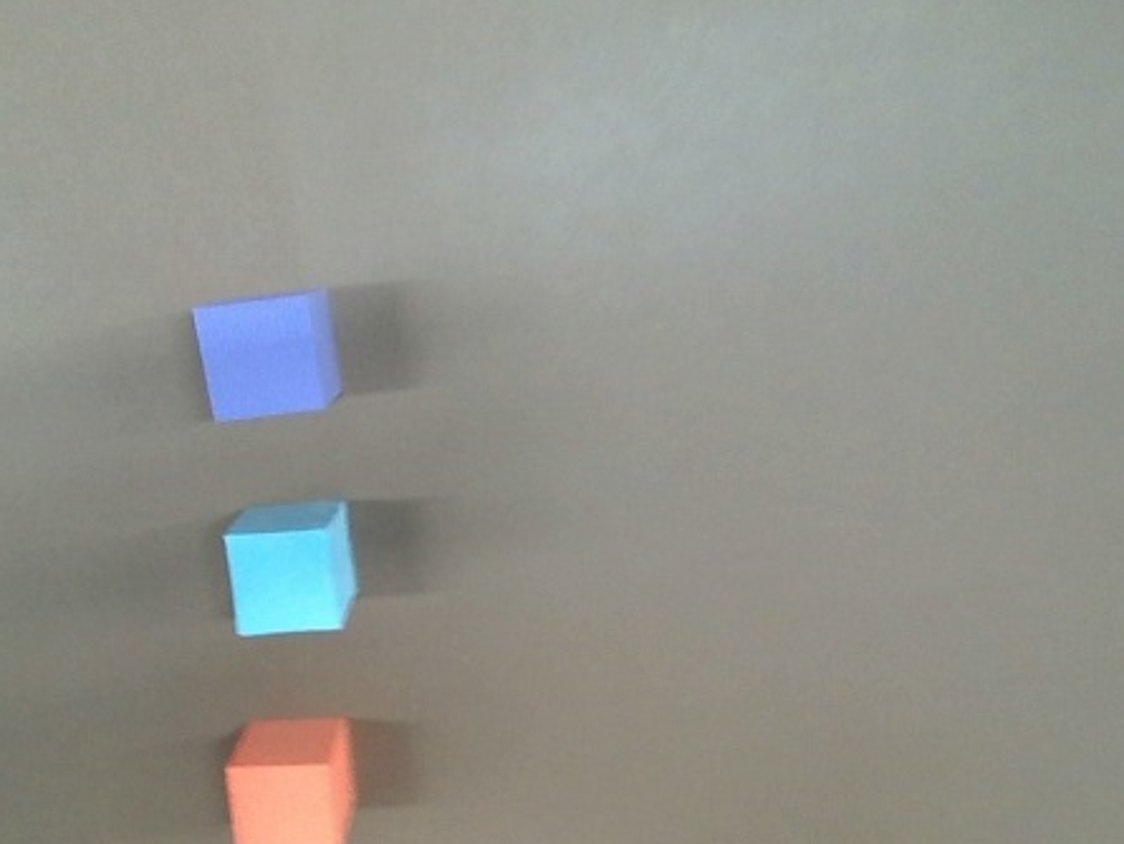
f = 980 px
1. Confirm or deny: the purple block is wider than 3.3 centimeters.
yes
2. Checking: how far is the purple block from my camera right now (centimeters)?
51.3
